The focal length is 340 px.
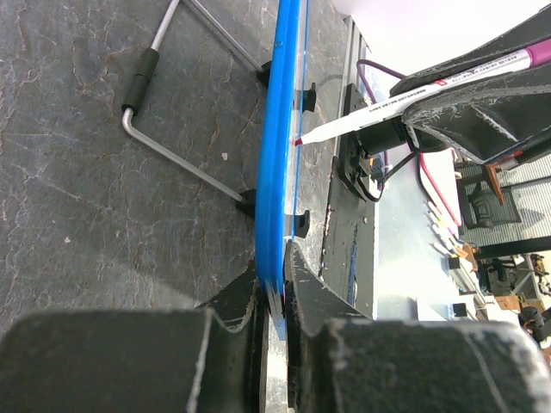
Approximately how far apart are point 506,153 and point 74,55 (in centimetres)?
26.6

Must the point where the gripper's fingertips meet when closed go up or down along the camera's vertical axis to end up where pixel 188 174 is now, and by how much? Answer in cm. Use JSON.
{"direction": "up", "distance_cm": 4.3}

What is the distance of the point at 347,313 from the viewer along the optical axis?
0.09 metres

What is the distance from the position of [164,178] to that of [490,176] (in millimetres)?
3727

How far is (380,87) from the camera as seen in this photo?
0.68 metres

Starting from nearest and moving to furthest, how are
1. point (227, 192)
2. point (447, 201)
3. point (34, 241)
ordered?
point (34, 241), point (227, 192), point (447, 201)

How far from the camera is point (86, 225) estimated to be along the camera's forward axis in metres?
0.18

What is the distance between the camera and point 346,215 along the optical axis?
42.2 centimetres

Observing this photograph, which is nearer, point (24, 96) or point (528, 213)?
point (24, 96)

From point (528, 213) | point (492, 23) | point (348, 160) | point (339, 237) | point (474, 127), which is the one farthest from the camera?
point (528, 213)

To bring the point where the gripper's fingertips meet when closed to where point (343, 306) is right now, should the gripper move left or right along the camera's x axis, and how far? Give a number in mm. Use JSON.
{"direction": "right", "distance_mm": 19}

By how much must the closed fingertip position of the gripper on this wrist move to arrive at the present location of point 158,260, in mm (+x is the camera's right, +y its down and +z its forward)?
(-72, 13, 56)

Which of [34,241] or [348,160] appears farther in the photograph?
[348,160]

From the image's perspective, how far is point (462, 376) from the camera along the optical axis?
0.099 ft

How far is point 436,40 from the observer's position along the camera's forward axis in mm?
694

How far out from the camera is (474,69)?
0.18m

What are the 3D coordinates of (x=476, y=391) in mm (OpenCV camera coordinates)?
(17, 16, 29)

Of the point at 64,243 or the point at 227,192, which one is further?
the point at 227,192

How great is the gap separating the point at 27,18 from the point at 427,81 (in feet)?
0.71

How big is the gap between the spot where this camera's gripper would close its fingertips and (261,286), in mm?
42

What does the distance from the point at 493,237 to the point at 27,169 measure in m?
4.82

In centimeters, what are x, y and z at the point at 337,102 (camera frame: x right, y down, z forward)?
(8.5, -15.5, 50.1)

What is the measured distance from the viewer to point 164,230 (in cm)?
21.4

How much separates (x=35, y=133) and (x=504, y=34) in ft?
0.82

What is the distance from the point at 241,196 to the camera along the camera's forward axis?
0.906 feet

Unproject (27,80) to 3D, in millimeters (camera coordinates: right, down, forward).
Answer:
(-129, -65, 170)

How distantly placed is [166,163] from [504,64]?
0.672 feet
